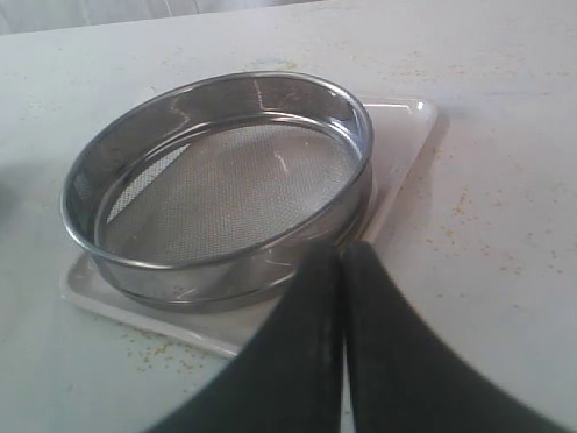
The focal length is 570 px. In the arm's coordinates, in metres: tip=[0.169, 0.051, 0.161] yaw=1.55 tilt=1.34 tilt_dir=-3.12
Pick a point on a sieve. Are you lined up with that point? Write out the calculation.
Sieve: pixel (198, 200)
Going straight down, the gripper lands: below the image
Gap right in the image ≈ -0.127 m
Gap up in the image ≈ 0.245 m
Image right, in the arm's axes = (cos(yaw), sin(yaw)) = (cos(1.55), sin(1.55)) = (0.021, 1.000)
Image up, in the arm's axes = (-sin(yaw), cos(yaw)) = (-1.000, 0.021)
Move = gap right * image right + gap up * image up = -0.127 * (0.021, 1.000) + 0.245 * (-1.000, 0.021) = (-0.248, -0.122) m
Goal = tip + move = (0.169, 0.051) + (-0.248, -0.122) = (-0.079, -0.071) m
Distance to move = sqrt((-0.248)^2 + (-0.122)^2) = 0.276 m
Lined up (within 0.02 m)? 0.276 >= 0.02, so no
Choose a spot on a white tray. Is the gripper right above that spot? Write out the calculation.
White tray: pixel (403, 121)
Going straight down, the gripper lands: below the image
Gap right in the image ≈ 0.033 m
Gap up in the image ≈ 0.311 m
Image right, in the arm's axes = (cos(yaw), sin(yaw)) = (cos(1.55), sin(1.55)) = (0.021, 1.000)
Image up, in the arm's axes = (-sin(yaw), cos(yaw)) = (-1.000, 0.021)
Move = gap right * image right + gap up * image up = 0.033 * (0.021, 1.000) + 0.311 * (-1.000, 0.021) = (-0.310, 0.040) m
Goal = tip + move = (0.169, 0.051) + (-0.310, 0.040) = (-0.141, 0.091) m
Distance to move = sqrt((-0.310)^2 + 0.040^2) = 0.313 m
Lined up (within 0.02 m)? 0.313 >= 0.02, so no
